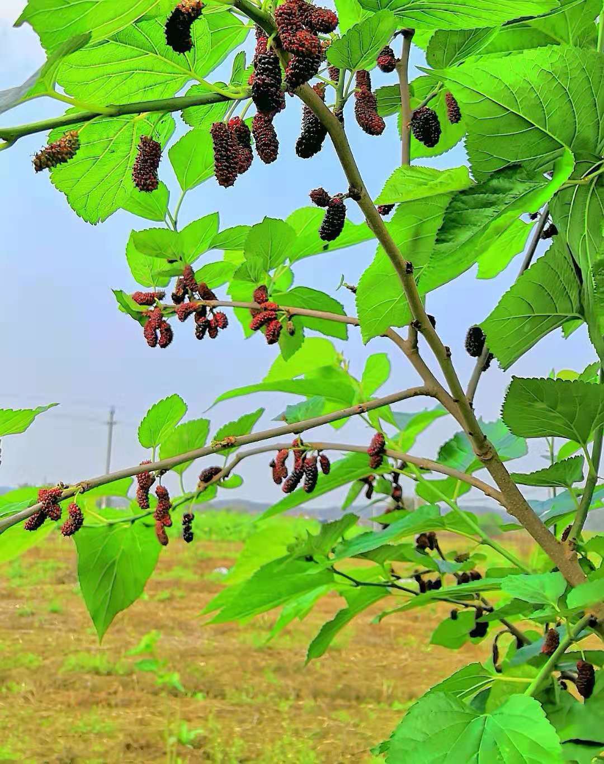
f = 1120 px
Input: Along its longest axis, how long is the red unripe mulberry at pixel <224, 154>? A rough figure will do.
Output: 1 inch
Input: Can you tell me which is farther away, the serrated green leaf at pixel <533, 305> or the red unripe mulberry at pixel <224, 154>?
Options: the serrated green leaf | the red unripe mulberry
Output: the serrated green leaf
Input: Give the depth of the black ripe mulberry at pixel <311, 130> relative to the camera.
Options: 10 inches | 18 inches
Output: 18 inches
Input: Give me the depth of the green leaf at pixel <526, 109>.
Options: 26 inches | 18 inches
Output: 18 inches
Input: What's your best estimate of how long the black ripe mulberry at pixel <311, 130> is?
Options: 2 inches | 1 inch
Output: 1 inch
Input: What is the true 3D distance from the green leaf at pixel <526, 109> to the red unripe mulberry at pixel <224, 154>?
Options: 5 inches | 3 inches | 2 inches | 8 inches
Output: 5 inches
